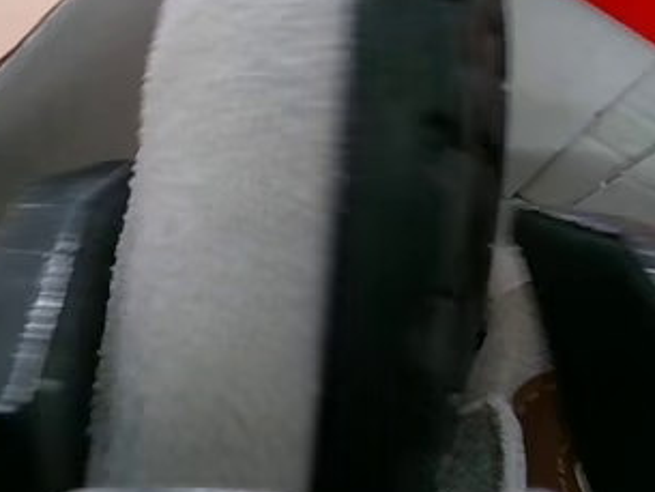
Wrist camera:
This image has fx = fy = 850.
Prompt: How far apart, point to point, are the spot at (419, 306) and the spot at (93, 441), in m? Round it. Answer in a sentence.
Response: As the crow flies, the spot at (419, 306) to the spot at (93, 441) is 0.03 m.

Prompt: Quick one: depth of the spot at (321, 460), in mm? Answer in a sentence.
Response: The distance from the camera to the spot at (321, 460) is 64 mm.

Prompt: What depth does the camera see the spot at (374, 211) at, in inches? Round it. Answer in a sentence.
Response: The depth of the spot at (374, 211) is 3 in.

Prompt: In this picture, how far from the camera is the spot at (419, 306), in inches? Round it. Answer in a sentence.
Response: The camera sees the spot at (419, 306) at a depth of 3 in.

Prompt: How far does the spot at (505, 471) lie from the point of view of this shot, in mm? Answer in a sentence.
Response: Relative to the camera, the spot at (505, 471) sits at a depth of 76 mm.

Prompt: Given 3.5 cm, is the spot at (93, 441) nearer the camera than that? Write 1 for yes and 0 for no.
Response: 0

